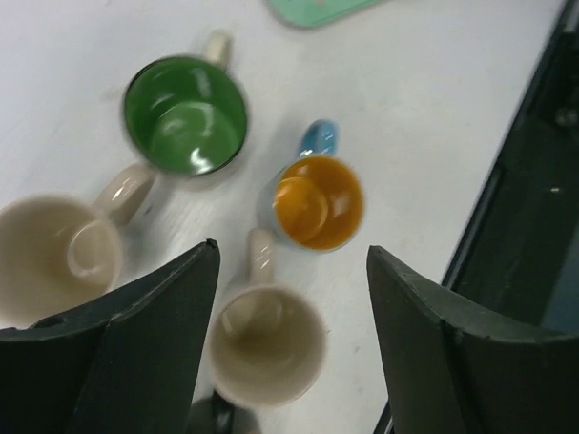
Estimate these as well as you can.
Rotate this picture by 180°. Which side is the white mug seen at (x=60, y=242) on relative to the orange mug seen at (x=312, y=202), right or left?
right
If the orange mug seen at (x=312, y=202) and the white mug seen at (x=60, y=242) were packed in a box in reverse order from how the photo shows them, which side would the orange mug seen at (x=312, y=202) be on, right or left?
left
